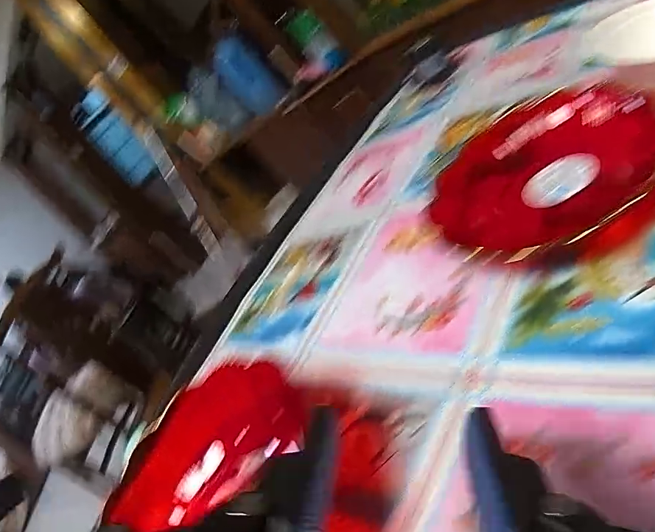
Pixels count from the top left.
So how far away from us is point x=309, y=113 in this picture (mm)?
1517 millimeters

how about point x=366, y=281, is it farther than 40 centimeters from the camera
Nope

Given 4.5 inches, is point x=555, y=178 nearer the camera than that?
Nope

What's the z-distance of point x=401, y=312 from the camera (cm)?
26.7 centimeters

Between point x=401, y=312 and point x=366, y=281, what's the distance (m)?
0.057 meters

